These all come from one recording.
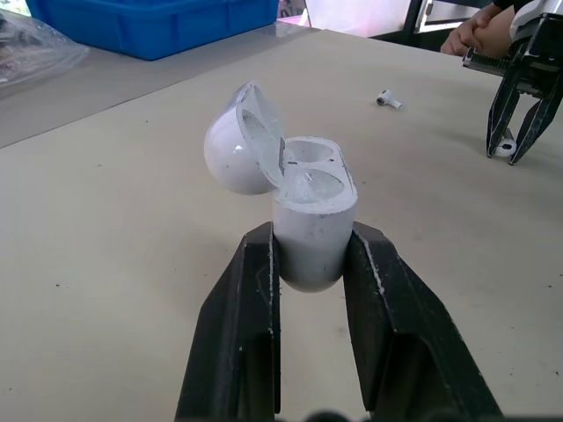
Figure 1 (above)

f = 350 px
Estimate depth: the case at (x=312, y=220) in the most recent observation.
about 7.4 centimetres

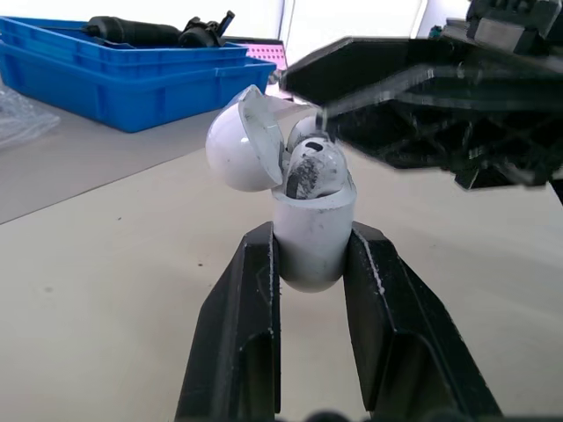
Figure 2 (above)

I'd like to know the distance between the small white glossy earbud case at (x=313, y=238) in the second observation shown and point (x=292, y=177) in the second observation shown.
about 1.4 centimetres

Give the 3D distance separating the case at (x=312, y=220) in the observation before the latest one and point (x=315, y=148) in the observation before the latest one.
about 3.7 centimetres

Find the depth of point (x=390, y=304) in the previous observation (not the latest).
about 6.3 centimetres

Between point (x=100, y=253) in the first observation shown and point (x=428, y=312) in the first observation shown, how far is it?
about 15.6 centimetres

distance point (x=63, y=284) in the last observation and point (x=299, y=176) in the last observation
about 16.5 centimetres

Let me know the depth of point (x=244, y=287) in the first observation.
about 6.6 centimetres

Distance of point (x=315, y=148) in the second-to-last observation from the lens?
about 10.5 centimetres

